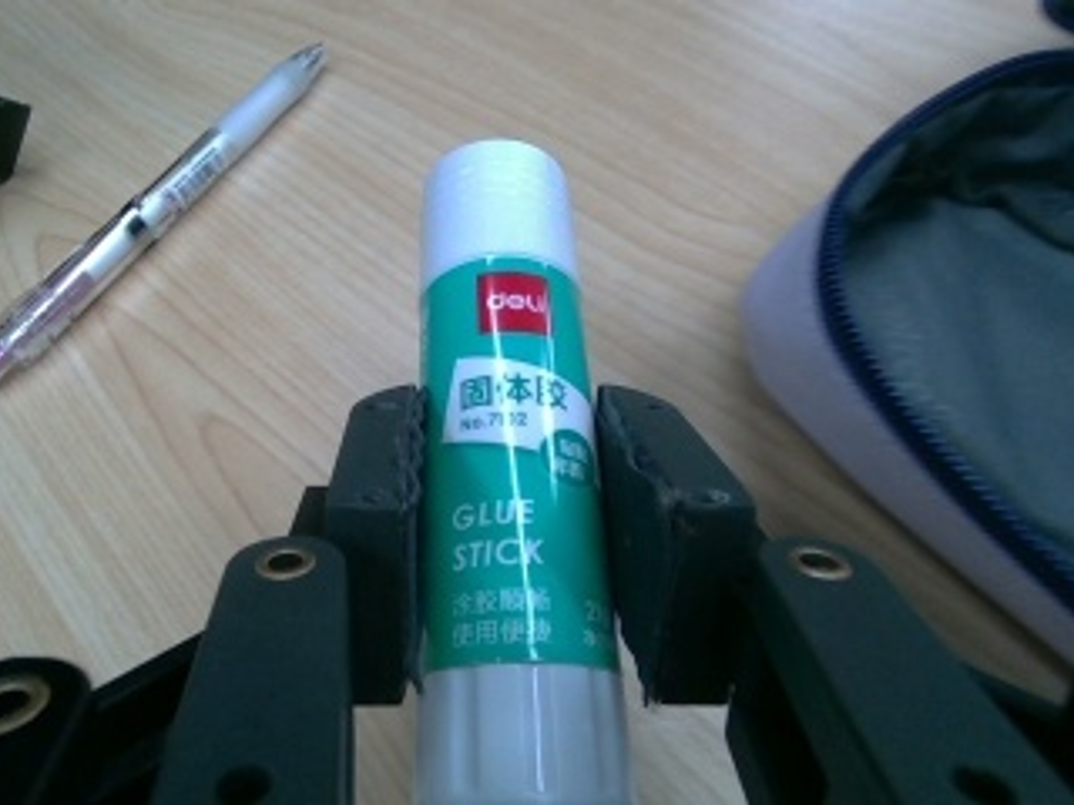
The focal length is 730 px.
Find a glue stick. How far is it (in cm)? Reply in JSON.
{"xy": [521, 742], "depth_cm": 7.3}
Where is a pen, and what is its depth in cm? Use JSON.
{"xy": [41, 313], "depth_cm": 17.8}
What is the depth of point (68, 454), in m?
0.165
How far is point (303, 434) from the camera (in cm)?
16.2
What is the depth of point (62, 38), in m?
0.269
